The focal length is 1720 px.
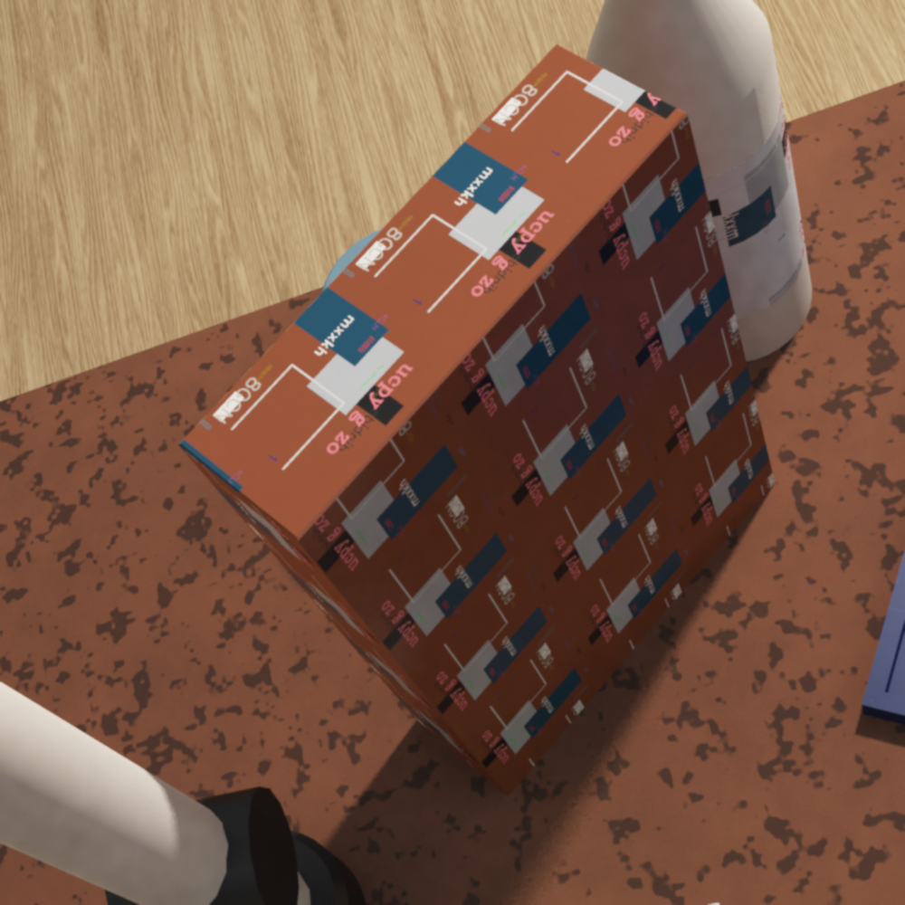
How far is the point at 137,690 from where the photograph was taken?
2.768 feet

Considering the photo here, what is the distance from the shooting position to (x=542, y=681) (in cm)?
72.8

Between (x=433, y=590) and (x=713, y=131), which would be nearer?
(x=433, y=590)

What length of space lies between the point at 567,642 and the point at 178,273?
1.14 meters

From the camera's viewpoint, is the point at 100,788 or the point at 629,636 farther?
the point at 629,636

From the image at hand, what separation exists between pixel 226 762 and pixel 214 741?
0.043 ft

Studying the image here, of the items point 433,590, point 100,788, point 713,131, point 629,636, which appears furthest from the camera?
point 629,636

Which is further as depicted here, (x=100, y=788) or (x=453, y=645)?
(x=453, y=645)

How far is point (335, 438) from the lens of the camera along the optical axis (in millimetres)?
546

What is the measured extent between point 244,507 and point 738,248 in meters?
0.29

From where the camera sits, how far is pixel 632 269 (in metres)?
0.60

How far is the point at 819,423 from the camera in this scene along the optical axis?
2.664 feet

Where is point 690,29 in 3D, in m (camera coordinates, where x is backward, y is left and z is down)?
(-0.656, -0.091, -0.162)

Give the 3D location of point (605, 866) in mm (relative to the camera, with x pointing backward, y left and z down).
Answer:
(-742, -66, 179)

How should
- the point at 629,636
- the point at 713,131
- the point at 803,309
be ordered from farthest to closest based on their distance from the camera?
the point at 803,309, the point at 629,636, the point at 713,131

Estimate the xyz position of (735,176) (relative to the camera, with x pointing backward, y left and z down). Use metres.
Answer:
(-0.714, -0.117, -0.114)

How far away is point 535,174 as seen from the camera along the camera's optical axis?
0.57 metres

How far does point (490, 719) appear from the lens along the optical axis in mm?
709

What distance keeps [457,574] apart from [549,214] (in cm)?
13.8

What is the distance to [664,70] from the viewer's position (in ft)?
2.19

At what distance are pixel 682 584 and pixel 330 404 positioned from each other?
0.28 meters

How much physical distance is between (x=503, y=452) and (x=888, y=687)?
0.24 m

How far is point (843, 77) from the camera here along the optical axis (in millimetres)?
1671
